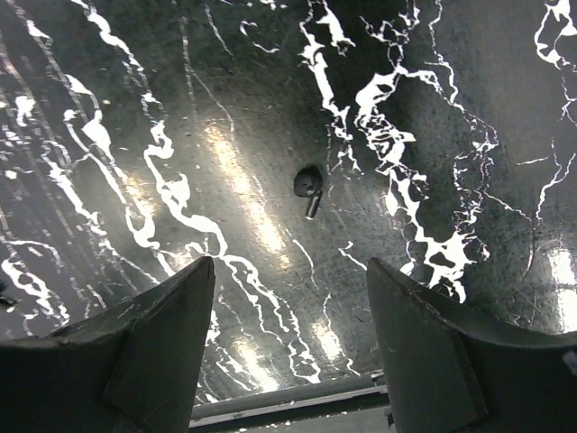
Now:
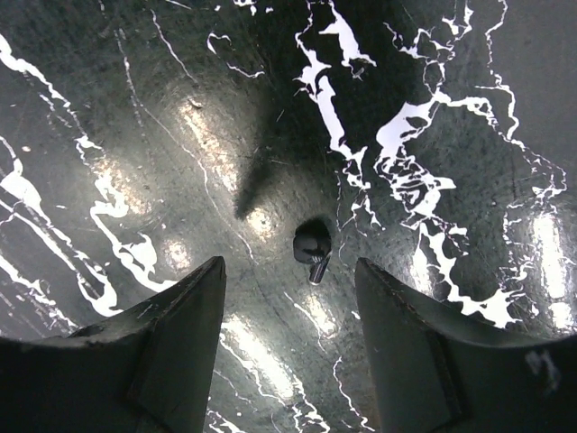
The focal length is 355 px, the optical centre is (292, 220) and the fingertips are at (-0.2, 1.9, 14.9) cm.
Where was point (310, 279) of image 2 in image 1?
[306, 215]
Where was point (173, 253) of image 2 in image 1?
[202, 190]
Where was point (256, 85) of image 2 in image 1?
[272, 58]
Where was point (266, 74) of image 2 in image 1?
[279, 50]
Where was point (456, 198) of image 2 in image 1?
[416, 150]
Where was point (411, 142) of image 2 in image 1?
[381, 104]
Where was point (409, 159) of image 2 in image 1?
[380, 116]
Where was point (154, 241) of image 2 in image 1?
[189, 179]
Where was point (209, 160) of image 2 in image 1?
[236, 114]
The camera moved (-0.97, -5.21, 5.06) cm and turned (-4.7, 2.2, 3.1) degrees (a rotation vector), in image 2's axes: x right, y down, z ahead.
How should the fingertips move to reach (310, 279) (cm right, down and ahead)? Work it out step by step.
Match in image 1: (306, 215)
Lens distortion: small
Corrected for the turn = (306, 215) rotated by (4.7, -2.2, -3.1) degrees = (291, 185)
Parallax in y = 185 - 279 = -94 px
Pixels from centre = 185 - 220 = -35 px
Depth = (focal length · move down - pixels from centre · move ahead) / parallax = (355 · (-5.21) - (-35) · 5.06) / (-94) = (-1849.55 - (-177.1)) / (-94) = -1672.45 / (-94) = 17.8 cm
Right of the camera = (x - centre x) · depth / focal length = (310 - 292) · 17.8 / 355 = 0.9 cm
Down from the camera = (y - centre y) · depth / focal length = (279 - 220) · 17.8 / 355 = 3.0 cm
From the fingertips = (right, down, depth) - fingertips = (0.9, 3.0, 17.8) - (-0.2, 1.9, 14.9) = (1.1, 1.1, 2.9) cm
Would the fingertips close on that exact spot? no
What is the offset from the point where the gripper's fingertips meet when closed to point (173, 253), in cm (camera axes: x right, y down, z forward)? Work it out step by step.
Match in image 1: (202, 190)
Lens distortion: small
Corrected for the turn = (202, 190) rotated by (4.7, -2.2, -3.1) degrees = (184, 165)
Parallax in y = 165 - 253 = -88 px
Pixels from centre = 165 - 220 = -55 px
Depth = (focal length · move down - pixels from centre · move ahead) / parallax = (355 · (-5.21) - (-55) · 5.06) / (-88) = (-1849.55 - (-278.3)) / (-88) = -1571.25 / (-88) = 17.9 cm
Right of the camera = (x - centre x) · depth / focal length = (173 - 292) · 17.9 / 355 = -6.0 cm
Down from the camera = (y - centre y) · depth / focal length = (253 - 220) · 17.9 / 355 = 1.7 cm
From the fingertips = (right, down, depth) - fingertips = (-6.0, 1.7, 17.9) - (-0.2, 1.9, 14.9) = (-5.8, -0.2, 3.0) cm
Would the fingertips close on that exact spot? no
